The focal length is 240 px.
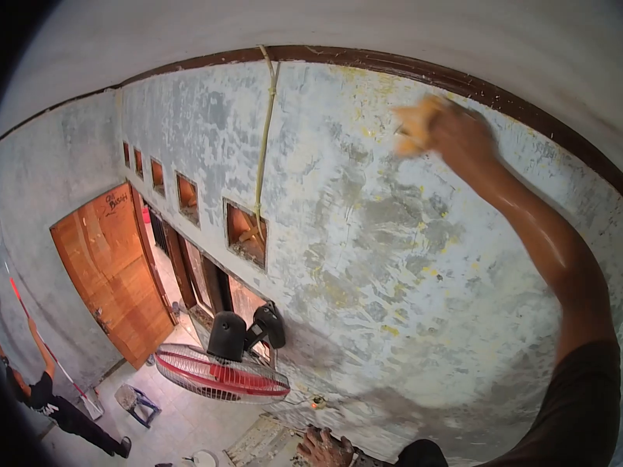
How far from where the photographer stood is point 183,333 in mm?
2670

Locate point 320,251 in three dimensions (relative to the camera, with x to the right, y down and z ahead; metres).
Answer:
(0.022, 0.044, 0.574)

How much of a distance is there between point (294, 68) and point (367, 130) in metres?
0.214

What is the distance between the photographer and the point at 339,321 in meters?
0.651

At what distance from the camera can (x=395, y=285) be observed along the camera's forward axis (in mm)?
488

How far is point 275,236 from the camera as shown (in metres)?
0.649

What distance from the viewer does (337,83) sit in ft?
1.256

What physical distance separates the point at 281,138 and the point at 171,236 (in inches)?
45.33

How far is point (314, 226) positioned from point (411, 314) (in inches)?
12.06

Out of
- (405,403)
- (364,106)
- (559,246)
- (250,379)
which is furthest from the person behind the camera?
(405,403)

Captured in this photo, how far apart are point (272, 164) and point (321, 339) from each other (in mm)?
563

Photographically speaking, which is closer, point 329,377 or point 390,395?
point 390,395

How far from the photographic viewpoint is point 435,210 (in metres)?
0.379

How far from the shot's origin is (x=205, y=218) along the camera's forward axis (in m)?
0.857

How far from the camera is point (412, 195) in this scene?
39.2cm

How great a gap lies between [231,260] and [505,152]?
87.2 cm

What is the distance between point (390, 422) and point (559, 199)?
42.64 inches

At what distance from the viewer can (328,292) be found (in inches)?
24.45

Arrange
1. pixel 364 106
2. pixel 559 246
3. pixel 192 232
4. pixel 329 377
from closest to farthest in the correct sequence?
pixel 559 246, pixel 364 106, pixel 329 377, pixel 192 232

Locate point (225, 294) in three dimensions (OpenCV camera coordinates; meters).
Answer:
(-0.481, 0.327, 1.229)

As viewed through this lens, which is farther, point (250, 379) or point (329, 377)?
point (329, 377)

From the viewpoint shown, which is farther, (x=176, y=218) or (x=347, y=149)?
(x=176, y=218)

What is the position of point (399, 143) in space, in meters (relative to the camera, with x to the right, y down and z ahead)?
(0.146, -0.155, 0.368)
